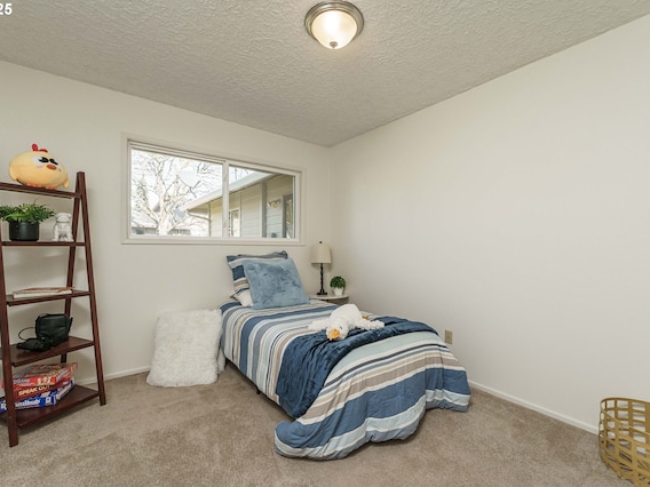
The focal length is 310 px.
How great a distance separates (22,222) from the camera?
1.93 metres

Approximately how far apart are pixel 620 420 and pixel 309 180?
3.35 meters

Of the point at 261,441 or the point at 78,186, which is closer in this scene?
the point at 261,441

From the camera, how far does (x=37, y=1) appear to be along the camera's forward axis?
66.4 inches

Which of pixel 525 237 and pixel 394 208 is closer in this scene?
pixel 525 237

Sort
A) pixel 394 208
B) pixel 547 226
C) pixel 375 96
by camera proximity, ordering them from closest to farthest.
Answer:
pixel 547 226 < pixel 375 96 < pixel 394 208

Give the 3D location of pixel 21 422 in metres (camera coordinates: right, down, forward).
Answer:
(-1.73, 1.02, 1.78)

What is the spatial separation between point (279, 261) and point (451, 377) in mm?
1892

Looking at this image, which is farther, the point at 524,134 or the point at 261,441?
the point at 524,134

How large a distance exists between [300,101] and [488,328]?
245 centimetres

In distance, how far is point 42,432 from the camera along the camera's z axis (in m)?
1.85

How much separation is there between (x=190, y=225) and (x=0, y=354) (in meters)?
1.64

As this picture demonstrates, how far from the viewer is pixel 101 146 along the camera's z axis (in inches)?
101

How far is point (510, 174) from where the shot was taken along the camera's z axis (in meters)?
2.32

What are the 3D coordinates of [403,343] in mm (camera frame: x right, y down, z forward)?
(499, 636, 1987)

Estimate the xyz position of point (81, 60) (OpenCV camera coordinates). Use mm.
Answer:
(-1699, -1284, 2194)

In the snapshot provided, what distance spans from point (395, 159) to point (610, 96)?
1655mm

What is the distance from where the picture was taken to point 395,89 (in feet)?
8.37

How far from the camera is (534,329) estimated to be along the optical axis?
2187 millimetres

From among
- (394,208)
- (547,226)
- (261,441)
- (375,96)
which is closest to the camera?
(261,441)

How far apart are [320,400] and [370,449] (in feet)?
1.40

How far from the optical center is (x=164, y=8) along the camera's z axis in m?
1.71

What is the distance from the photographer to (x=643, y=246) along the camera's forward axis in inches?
69.0
